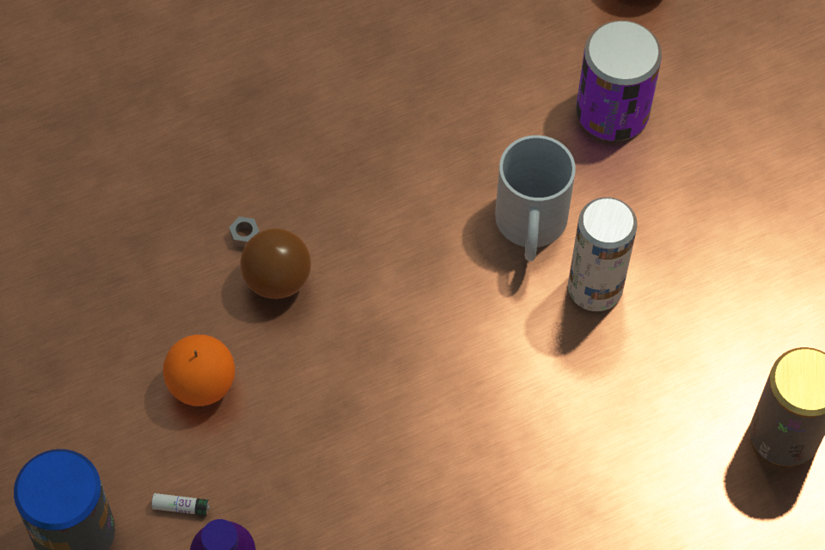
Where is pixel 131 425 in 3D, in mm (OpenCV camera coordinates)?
(-260, 139, 1881)

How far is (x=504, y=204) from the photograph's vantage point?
75.95 inches

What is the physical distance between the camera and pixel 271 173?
79.05 inches

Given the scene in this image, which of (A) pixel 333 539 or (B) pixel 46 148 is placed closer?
(A) pixel 333 539

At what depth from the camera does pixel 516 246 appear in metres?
1.972

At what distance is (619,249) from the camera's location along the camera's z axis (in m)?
1.830

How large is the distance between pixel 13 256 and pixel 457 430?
462mm

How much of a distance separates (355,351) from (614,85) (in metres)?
0.353

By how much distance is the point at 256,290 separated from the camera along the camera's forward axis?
1911 mm

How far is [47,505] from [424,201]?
496 millimetres

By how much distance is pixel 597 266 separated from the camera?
1.857 m

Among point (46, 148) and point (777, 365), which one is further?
point (46, 148)

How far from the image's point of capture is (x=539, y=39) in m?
2.084

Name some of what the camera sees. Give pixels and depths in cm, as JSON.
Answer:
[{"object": "nut", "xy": [241, 225], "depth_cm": 197.2}, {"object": "battery", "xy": [180, 504], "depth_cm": 183.1}]

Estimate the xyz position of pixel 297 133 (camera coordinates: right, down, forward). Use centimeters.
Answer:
(-11.4, -14.1, 202.9)

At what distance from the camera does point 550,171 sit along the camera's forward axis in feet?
6.458

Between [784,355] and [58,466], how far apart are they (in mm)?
637
